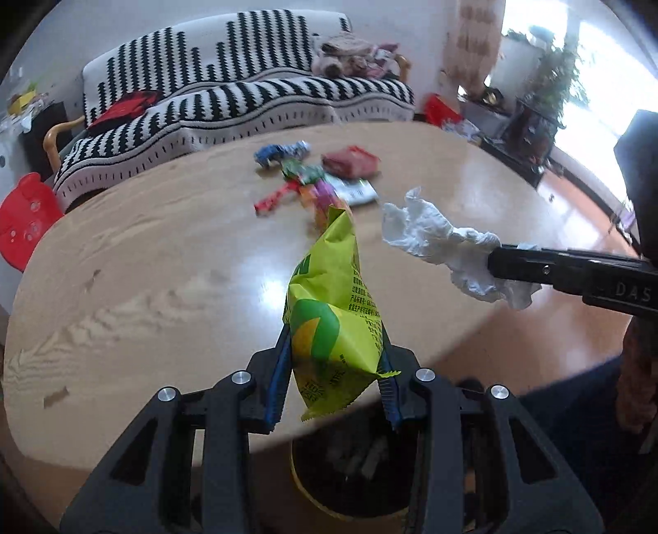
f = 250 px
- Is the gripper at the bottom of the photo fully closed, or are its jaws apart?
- Its jaws are apart, with a wrapper held between them.
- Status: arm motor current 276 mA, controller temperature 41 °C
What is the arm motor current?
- 276 mA
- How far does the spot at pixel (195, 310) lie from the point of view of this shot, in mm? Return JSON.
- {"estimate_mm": 218}
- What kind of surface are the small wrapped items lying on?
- A light wooden table
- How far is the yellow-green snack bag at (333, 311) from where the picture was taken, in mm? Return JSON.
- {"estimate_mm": 91}
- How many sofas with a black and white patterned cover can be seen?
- There is one.
